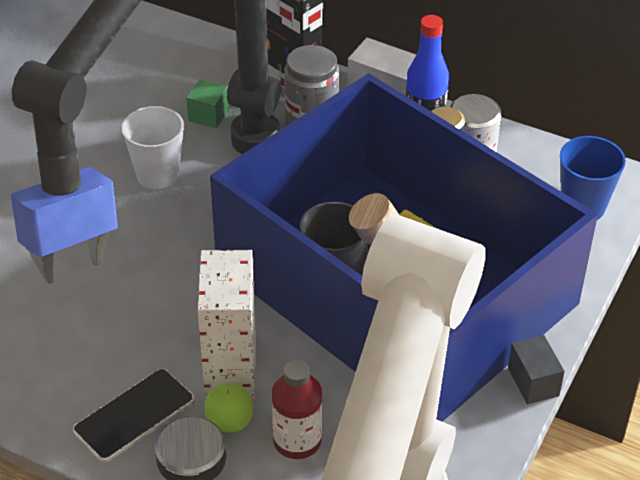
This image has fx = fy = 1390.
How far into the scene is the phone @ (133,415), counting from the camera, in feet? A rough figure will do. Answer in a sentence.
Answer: The range from the camera to the phone @ (133,415) is 6 feet.
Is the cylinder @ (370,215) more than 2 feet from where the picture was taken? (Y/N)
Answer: Y
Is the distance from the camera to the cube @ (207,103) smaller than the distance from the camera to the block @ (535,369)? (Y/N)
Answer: N
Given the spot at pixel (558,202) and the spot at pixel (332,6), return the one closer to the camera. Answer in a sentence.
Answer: Between the spot at pixel (558,202) and the spot at pixel (332,6), the lens is nearest to the spot at pixel (558,202).
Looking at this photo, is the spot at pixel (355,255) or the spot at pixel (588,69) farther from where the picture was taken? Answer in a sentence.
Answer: When the spot at pixel (355,255) and the spot at pixel (588,69) are compared by camera distance, the farther is the spot at pixel (588,69).
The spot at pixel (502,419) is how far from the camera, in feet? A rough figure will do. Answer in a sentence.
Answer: From the lens, the spot at pixel (502,419) is about 6 feet away.
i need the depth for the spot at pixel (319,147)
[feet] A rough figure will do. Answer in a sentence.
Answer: Measured from the camera, the spot at pixel (319,147) is 6 feet away.
